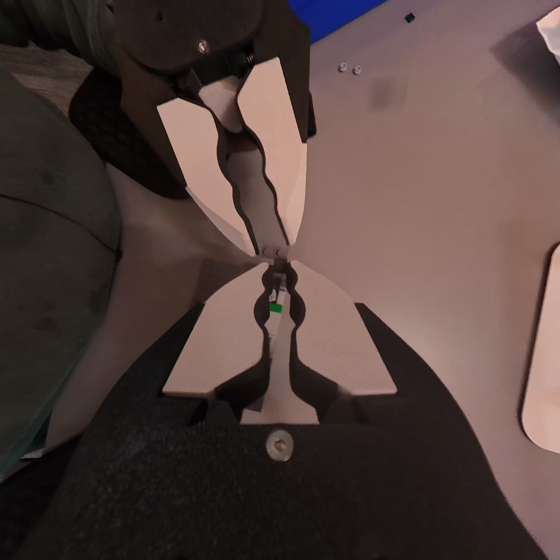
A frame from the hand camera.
Input: Where along the depth axis is the spot at 399,128, counting from the camera in metres? Round it.
Output: 0.27
Input: How far does the spot at 197,295 lie from the point of view of this shot in metres? Round it.
Output: 0.26
Input: How far does the camera sit from the spot at 300,284 in metres? Round it.
Output: 0.11
Input: So how far away from us is the spot at 85,169 in this picture in metres? Round it.
Output: 0.23
Input: From this vantage point, how far off is the spot at 350,218 in metres? Round it.
Output: 0.27
Input: distance from camera to the spot at 160,122 in metres? Round it.
Output: 0.12
Input: The spot at 3,335 from the spot at 85,169, distance in metres? Round it.
Output: 0.16
